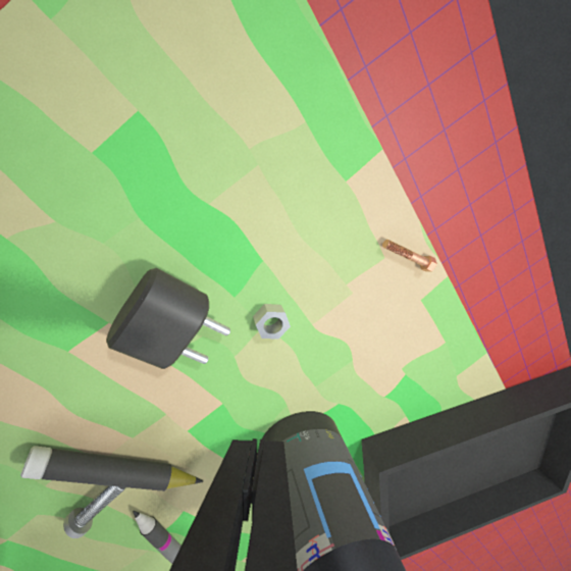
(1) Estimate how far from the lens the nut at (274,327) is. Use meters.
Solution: 0.193
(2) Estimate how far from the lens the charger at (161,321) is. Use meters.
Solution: 0.151
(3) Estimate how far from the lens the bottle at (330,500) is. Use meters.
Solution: 0.182
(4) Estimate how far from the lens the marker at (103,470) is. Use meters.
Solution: 0.196
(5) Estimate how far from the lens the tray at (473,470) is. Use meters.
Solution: 0.318
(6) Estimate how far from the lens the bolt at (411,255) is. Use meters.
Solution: 0.192
